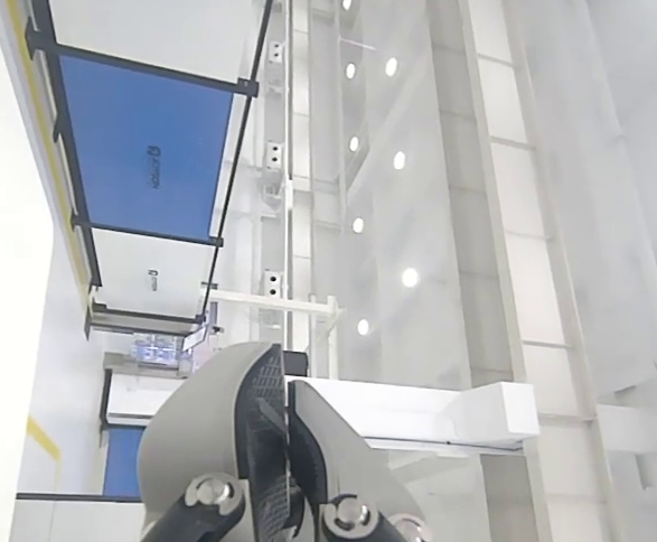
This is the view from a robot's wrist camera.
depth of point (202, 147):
301 centimetres.
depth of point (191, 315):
500 centimetres.
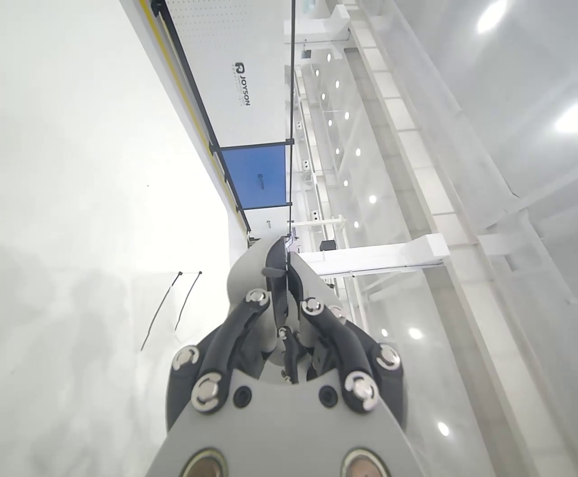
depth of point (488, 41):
204 centimetres.
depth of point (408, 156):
309 centimetres.
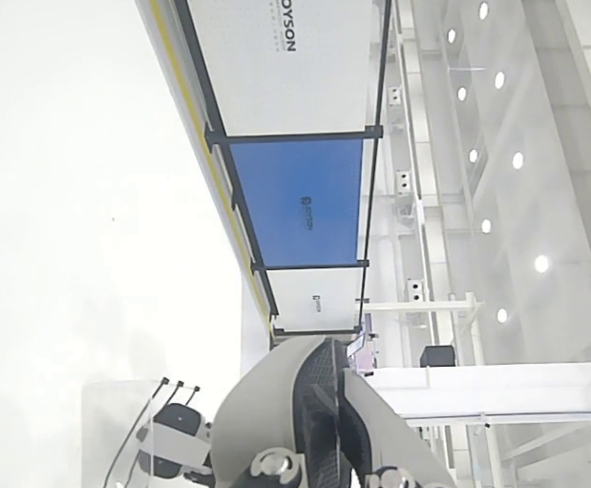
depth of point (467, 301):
543 centimetres.
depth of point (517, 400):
281 centimetres.
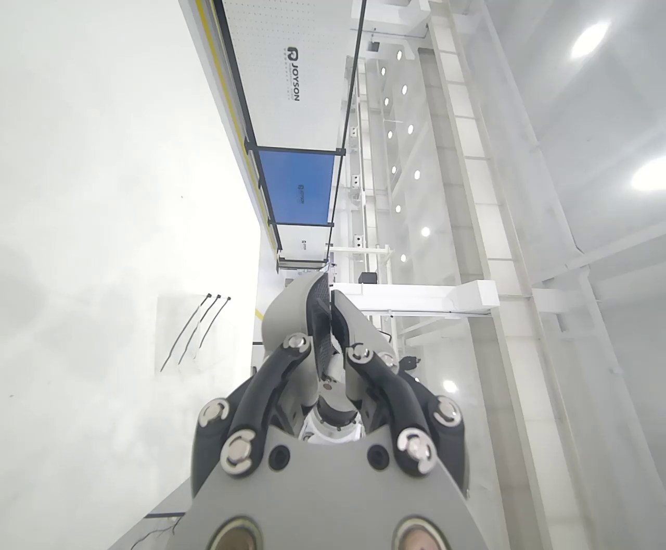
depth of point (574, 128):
220 centimetres.
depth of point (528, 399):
235 centimetres.
